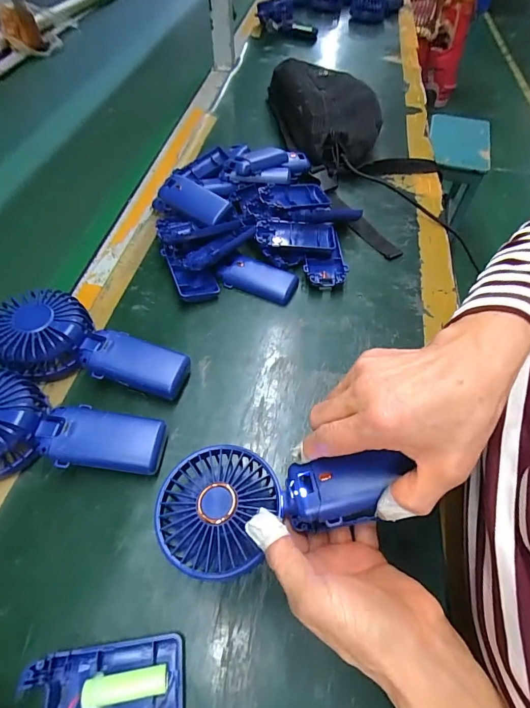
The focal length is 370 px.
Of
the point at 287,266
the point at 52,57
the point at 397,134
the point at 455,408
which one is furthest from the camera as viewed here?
the point at 52,57

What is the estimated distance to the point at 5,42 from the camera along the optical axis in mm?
835

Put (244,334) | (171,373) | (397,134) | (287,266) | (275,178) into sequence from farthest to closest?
(397,134)
(275,178)
(287,266)
(244,334)
(171,373)

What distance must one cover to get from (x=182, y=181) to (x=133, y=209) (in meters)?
0.087

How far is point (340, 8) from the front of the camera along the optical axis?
3.749 ft

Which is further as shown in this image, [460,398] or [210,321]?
[210,321]

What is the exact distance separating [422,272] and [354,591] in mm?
371

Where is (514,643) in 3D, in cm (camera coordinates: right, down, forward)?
(11.8, 13.6, 17.5)

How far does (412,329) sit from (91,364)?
32.4cm

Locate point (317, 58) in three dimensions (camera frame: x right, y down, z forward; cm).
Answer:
(12.6, -70.8, 89.1)

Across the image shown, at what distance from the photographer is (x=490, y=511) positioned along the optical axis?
0.209m

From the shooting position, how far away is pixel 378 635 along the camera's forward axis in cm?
18.0

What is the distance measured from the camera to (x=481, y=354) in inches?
8.22

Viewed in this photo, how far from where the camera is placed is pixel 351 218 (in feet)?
1.576

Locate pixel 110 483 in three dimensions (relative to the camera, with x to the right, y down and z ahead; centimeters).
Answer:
(-12.5, 10.5, 30.1)

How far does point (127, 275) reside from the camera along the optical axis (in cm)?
43.6

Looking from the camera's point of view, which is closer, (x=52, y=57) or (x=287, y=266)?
(x=287, y=266)

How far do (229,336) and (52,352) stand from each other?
162 millimetres

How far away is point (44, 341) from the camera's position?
0.323 m

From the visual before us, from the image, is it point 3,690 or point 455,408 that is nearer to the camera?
point 455,408

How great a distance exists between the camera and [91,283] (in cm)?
42.2

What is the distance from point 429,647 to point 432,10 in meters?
2.941

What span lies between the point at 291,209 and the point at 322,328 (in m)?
0.168
